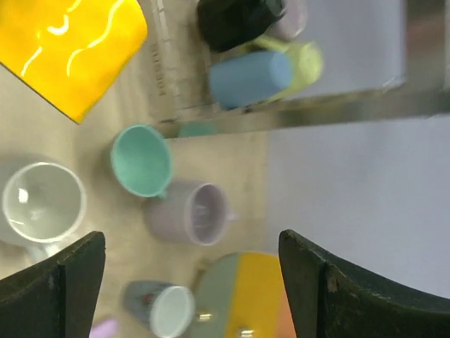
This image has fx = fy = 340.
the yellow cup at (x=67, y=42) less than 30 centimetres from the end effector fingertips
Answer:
yes
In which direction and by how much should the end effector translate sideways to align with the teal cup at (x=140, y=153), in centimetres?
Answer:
7.3 centimetres to the left
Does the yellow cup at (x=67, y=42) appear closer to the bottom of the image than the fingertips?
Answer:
no
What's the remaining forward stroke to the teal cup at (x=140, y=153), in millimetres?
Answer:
261 millimetres
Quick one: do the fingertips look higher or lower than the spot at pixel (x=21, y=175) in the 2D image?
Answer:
lower
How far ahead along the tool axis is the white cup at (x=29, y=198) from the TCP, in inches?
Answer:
6.4 inches
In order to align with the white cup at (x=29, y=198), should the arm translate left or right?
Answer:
left
